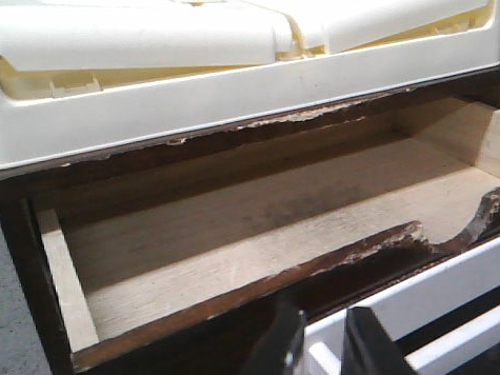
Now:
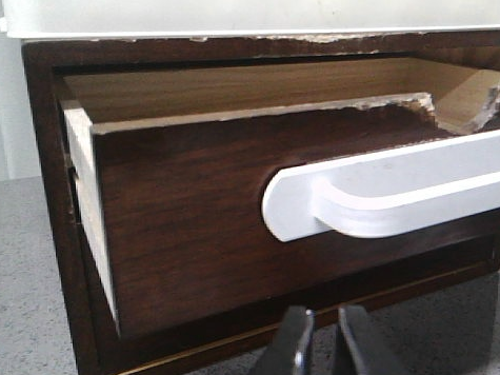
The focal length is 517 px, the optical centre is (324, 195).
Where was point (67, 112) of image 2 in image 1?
[46, 238]
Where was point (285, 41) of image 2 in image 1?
[268, 126]
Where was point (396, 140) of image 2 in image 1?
[389, 278]
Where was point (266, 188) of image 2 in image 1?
hidden
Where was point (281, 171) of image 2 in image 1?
hidden
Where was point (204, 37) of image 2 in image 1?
[182, 138]
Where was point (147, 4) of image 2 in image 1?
[119, 113]
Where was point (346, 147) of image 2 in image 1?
[339, 300]
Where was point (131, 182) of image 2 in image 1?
out of view
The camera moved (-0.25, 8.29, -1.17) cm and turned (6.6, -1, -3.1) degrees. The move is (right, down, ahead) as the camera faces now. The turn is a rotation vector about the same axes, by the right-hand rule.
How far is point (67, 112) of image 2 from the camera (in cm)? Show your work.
Same point in image 1: (46, 238)
Lens distortion: small
Without the rotation = (46, 238) rotated by (-6.6, 1, 3.1) degrees = (50, 283)
Disparity in y = 283 - 112 = 171 px
Pixels from centre = 283 - 195 = 88 px
Depth = (focal length * move down - pixels from centre * move ahead) / disparity = (517 * 8.29 - 88 * (-1.17)) / 171 = (4285.93 - (-102.96)) / 171 = 4388.89 / 171 = 25.7 cm
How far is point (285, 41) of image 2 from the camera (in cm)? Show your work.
Same point in image 1: (268, 126)
Lens distortion: small
Without the rotation = (268, 126) rotated by (-6.6, 1, 3.1) degrees = (280, 183)
Disparity in y = 183 - 41 = 142 px
Pixels from centre = 183 - 195 = -12 px
Depth = (focal length * move down - pixels from centre * move ahead) / disparity = (517 * 8.29 - (-12) * (-1.17)) / 142 = (4285.93 - 14.04) / 142 = 4271.89 / 142 = 30.1 cm
